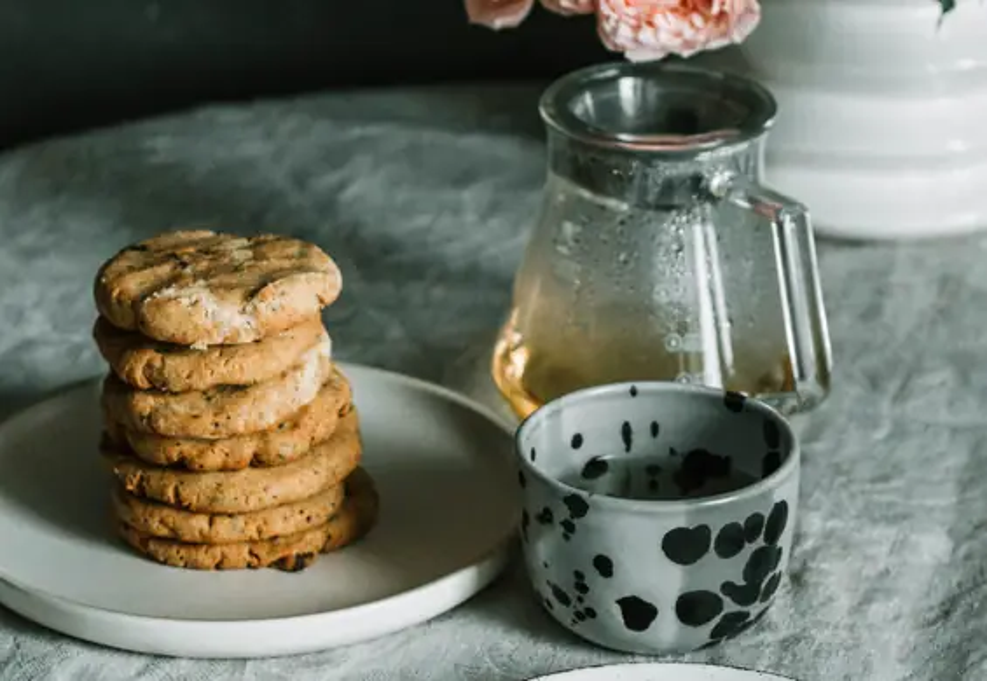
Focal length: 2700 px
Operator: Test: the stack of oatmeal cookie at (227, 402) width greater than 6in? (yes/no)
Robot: no
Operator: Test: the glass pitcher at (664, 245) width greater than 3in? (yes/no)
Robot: yes
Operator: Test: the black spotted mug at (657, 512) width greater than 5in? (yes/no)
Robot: no
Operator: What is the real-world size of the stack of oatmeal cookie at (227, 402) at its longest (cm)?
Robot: around 10.5cm
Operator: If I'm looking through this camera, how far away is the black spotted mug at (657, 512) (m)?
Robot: around 0.775m
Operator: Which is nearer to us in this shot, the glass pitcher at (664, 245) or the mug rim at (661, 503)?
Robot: the mug rim
